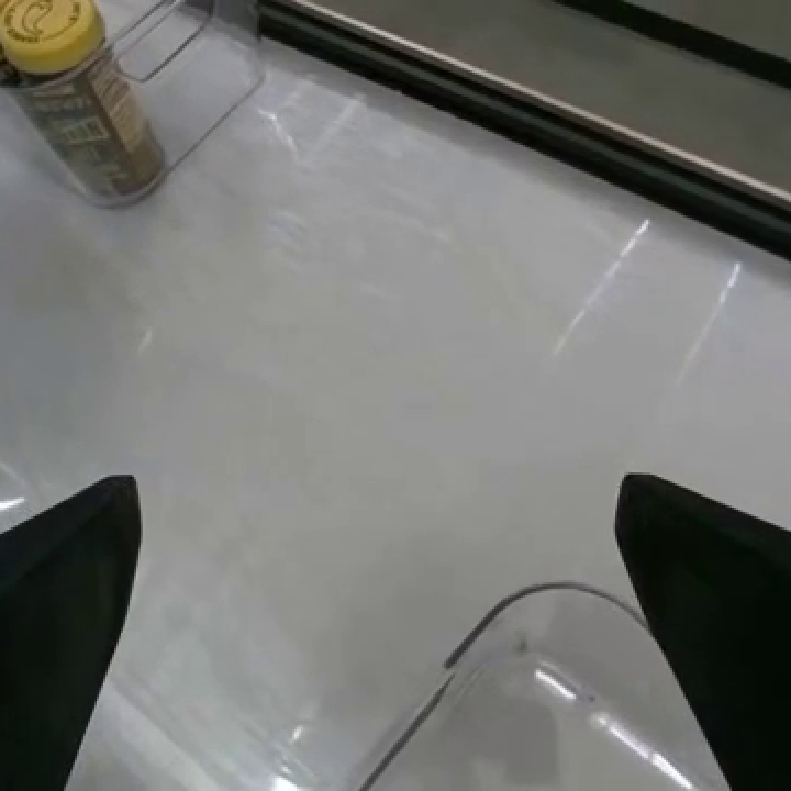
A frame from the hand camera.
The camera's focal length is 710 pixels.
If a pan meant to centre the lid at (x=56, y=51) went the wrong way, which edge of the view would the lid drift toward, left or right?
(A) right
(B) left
B
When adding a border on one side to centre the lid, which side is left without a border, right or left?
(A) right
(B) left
A
